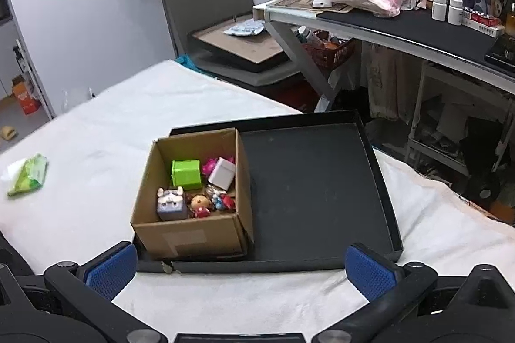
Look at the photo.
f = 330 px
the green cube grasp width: 0.050 m
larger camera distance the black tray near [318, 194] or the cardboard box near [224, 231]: The black tray
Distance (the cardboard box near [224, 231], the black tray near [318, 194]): 0.196 m
